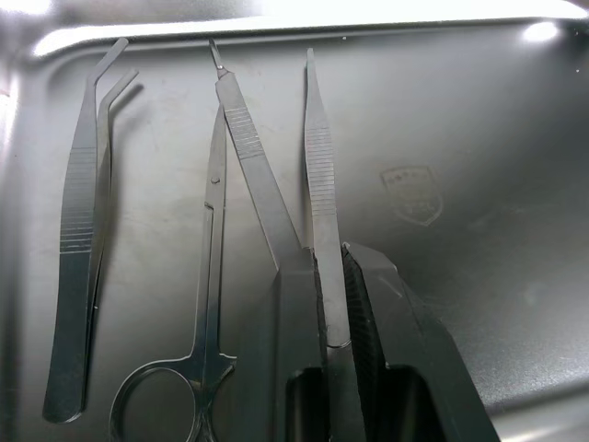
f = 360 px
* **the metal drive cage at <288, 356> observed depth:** Not in this picture.
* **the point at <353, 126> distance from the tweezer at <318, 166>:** 23 mm.
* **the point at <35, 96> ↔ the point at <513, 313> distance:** 170 mm.
